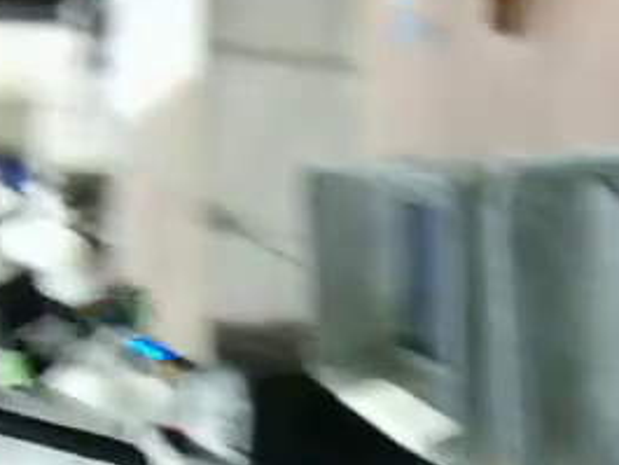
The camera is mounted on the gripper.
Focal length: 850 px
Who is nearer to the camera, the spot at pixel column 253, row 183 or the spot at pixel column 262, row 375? The closer one is the spot at pixel column 262, row 375.
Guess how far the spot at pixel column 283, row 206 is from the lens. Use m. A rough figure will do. About 2.7 m from the camera.
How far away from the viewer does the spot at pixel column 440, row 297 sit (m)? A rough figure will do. I'd estimate 0.8 m.
